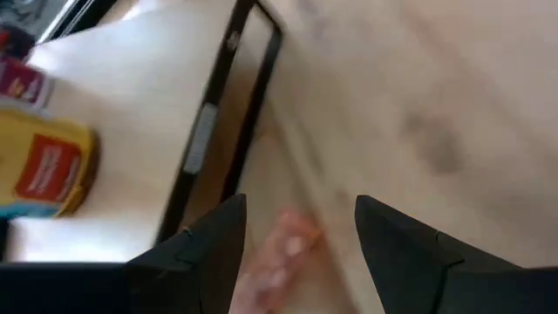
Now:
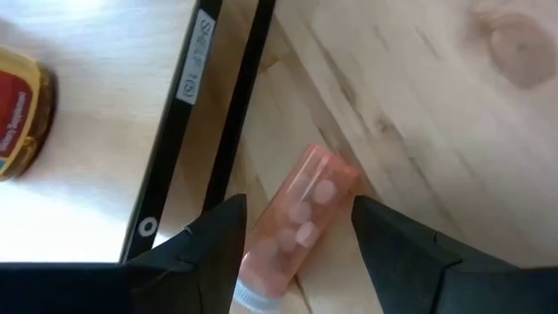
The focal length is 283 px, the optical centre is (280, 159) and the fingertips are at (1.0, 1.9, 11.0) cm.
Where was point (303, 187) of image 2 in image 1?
[279, 242]
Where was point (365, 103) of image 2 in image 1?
[328, 177]
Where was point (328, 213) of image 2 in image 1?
[299, 262]
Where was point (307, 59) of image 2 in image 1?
[290, 134]
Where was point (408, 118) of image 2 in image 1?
[358, 190]
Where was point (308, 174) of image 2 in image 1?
[284, 229]
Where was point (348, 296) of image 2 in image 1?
out of view
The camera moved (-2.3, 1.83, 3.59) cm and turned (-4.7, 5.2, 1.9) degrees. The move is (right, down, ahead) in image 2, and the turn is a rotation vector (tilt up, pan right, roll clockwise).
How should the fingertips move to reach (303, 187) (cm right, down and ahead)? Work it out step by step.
Match in image 1: (279, 242)
Lens distortion: small
Without the rotation = (279, 242) rotated by (4.7, -5.2, -1.9) degrees = (256, 218)
Parallax in x = 256 − 303 = -47 px
Pixels from centre = 256 − 280 = -24 px
Depth = (focal length × move right − pixels from centre × move ahead) / parallax = (283 × (-2.3) − (-24) × 3.59) / (-47) = (-650.9 − (-86.16)) / (-47) = -564.74 / (-47) = 12.0 cm
Right of the camera = (x − centre x) × depth / focal length = (303 − 280) × 12.0 / 283 = 1.0 cm
Down from the camera = (y − centre y) × depth / focal length = (187 − 159) × 12.0 / 283 = 1.2 cm
From the fingertips = (right, down, depth) − fingertips = (1.0, 1.2, 12.0) − (1.0, 1.9, 11.0) = (0.0, -0.7, 1.0) cm
Between the fingers? maybe
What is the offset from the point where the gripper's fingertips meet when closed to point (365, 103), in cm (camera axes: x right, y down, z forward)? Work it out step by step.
Match in image 1: (328, 177)
Lens distortion: small
Without the rotation = (328, 177) rotated by (4.7, -5.2, -1.9) degrees = (302, 153)
Parallax in x = 302 − 365 = -63 px
Pixels from centre = 302 − 280 = 22 px
Depth = (focal length × move right − pixels from centre × move ahead) / parallax = (283 × (-2.3) − 22 × 3.59) / (-63) = (-650.9 − 78.98) / (-63) = -729.88 / (-63) = 11.6 cm
Right of the camera = (x − centre x) × depth / focal length = (365 − 280) × 11.6 / 283 = 3.5 cm
Down from the camera = (y − centre y) × depth / focal length = (103 − 159) × 11.6 / 283 = -2.3 cm
From the fingertips = (right, down, depth) − fingertips = (3.5, -2.3, 11.6) − (1.0, 1.9, 11.0) = (2.5, -4.2, 0.6) cm
Between the fingers? no
